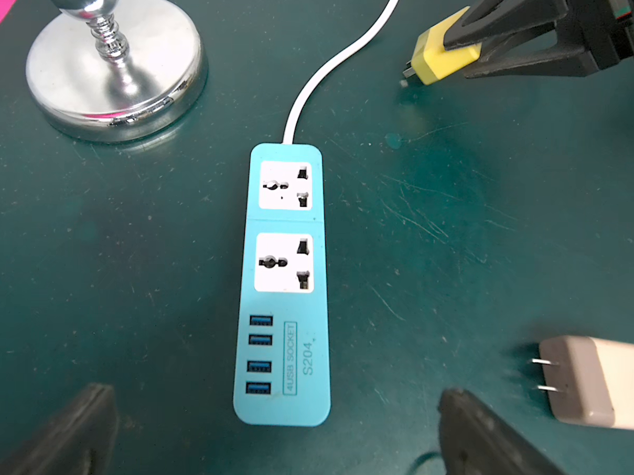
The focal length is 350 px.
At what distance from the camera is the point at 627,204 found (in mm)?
281

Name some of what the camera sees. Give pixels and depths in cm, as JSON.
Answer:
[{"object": "light-blue power strip", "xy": [283, 284], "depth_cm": 19.9}]

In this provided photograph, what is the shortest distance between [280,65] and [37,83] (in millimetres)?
192

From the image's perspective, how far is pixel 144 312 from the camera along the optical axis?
211 millimetres

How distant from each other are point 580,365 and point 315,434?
5.72 inches

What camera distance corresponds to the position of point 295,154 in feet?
0.750

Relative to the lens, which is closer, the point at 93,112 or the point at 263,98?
the point at 93,112

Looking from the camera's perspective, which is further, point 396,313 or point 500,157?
point 500,157

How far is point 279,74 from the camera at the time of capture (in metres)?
0.294

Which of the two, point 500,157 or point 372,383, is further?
point 500,157

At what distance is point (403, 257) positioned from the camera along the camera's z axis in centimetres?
24.5

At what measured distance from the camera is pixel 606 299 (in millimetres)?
251

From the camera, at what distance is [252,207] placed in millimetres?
213

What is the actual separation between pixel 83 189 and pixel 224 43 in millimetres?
170

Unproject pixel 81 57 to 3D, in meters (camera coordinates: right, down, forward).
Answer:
(-0.184, -0.132, 0.247)

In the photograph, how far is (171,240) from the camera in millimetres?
230

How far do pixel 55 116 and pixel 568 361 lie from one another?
14.28 inches

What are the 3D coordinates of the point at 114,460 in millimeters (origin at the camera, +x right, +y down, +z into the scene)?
(-107, 109, 182)
